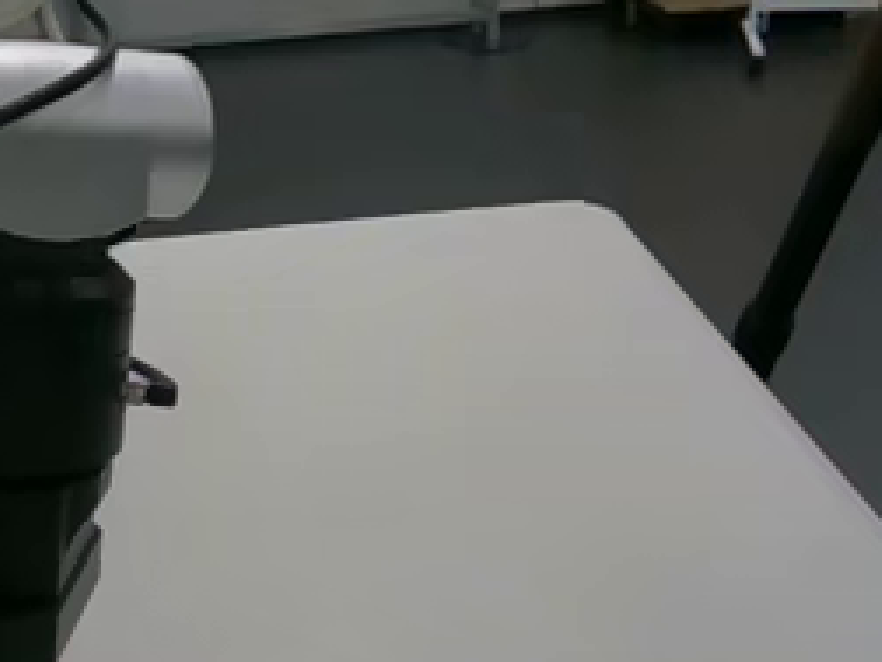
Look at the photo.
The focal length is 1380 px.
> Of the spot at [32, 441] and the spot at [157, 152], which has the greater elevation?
It's the spot at [157, 152].
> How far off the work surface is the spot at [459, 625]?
It's 0 mm up.
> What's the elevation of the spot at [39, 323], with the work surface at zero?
Its height is 218 mm.
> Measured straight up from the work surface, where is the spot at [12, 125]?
Its height is 289 mm.
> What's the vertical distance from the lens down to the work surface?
It's 386 mm up.
